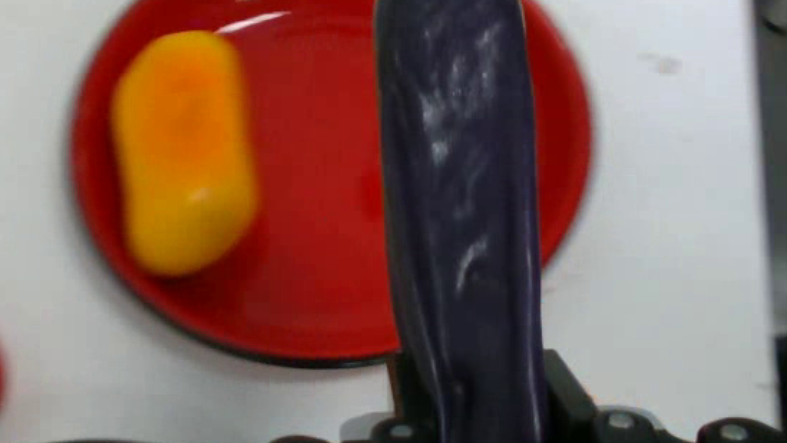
To get to the yellow-orange mango, what vertical direction in the photo does the dark purple eggplant need to move in?
Answer:
up
left or right: which way does the dark purple eggplant go to reach the yellow-orange mango?
Answer:
left
Horizontally in the photo, is the path from the yellow-orange mango to the red plate located at (311, 296) to the right or to the left?
Answer:
right
